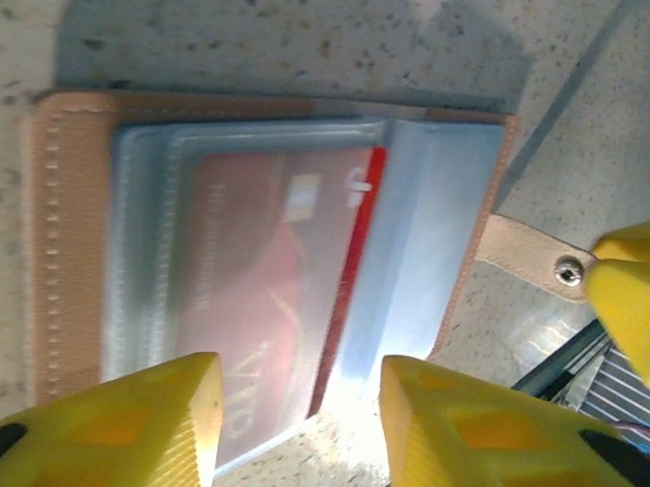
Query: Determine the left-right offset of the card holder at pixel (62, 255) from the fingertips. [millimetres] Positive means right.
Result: -41
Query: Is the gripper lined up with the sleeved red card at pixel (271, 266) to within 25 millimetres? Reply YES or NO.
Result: YES.
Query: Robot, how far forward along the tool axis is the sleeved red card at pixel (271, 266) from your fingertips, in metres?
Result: 0.020
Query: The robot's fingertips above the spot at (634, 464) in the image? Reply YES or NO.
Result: YES.
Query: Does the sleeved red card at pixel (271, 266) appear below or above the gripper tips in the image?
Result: Above.
